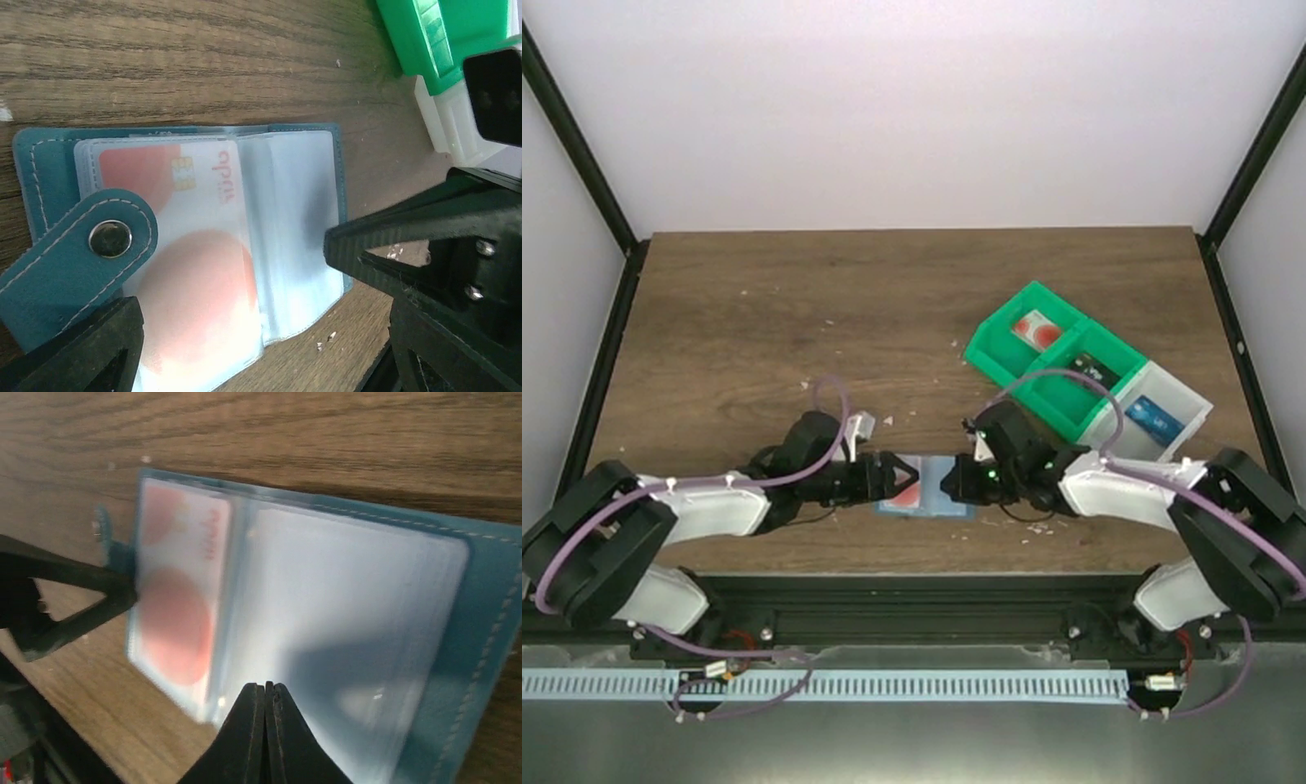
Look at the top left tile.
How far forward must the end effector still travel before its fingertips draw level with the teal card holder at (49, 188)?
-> 0.9 cm
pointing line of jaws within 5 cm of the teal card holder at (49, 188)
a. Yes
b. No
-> b. No
